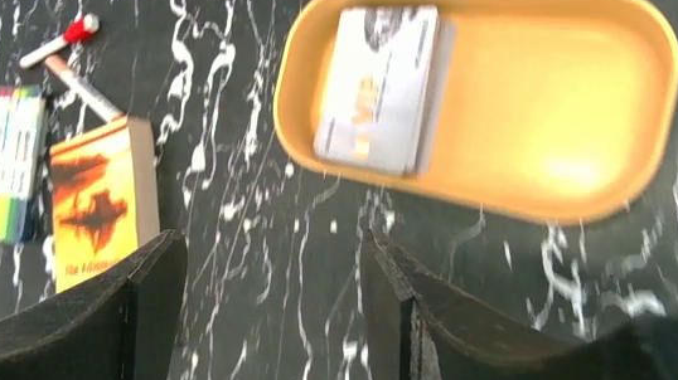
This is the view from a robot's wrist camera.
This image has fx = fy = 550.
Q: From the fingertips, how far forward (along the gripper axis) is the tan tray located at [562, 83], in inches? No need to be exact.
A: Depth-wise, along the approach, the tan tray located at [562, 83] lies in front of the fingers by 5 in.
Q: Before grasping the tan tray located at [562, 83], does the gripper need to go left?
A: no
